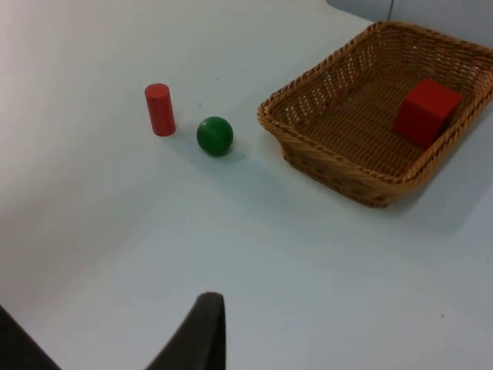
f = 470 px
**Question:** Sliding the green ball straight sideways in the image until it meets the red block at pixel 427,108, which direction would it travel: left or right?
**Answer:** right

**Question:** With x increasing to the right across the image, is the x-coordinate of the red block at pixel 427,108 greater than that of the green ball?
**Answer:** yes

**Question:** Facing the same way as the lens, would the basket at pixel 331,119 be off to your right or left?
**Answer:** right

